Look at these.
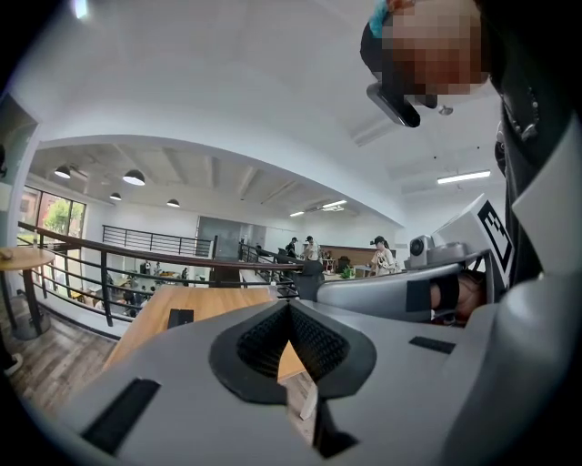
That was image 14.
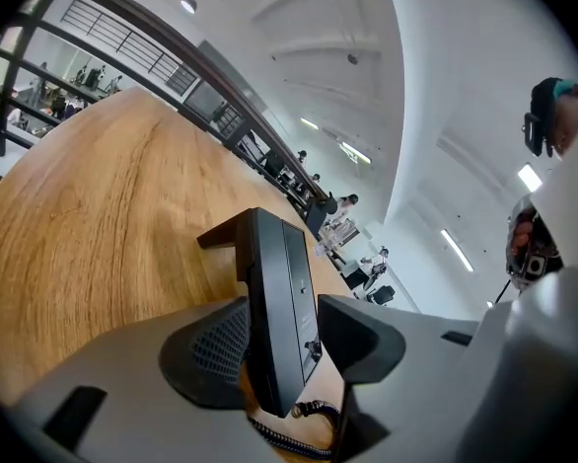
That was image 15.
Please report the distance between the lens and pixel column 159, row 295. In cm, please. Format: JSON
{"value_cm": 10}

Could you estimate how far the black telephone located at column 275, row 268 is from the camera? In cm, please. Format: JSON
{"value_cm": 13}

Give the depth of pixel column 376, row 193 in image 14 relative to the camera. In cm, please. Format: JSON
{"value_cm": 263}

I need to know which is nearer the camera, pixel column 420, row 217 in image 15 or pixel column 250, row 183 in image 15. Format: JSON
{"value": "pixel column 250, row 183 in image 15"}

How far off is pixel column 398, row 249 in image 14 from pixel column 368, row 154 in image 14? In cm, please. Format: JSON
{"value_cm": 301}

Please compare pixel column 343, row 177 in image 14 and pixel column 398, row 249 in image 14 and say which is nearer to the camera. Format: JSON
{"value": "pixel column 343, row 177 in image 14"}

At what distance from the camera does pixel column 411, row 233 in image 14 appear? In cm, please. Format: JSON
{"value_cm": 337}

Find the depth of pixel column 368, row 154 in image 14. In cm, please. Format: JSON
{"value_cm": 262}

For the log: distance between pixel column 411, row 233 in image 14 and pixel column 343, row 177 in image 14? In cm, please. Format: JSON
{"value_cm": 322}

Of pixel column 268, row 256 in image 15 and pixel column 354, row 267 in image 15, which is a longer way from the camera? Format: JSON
{"value": "pixel column 354, row 267 in image 15"}

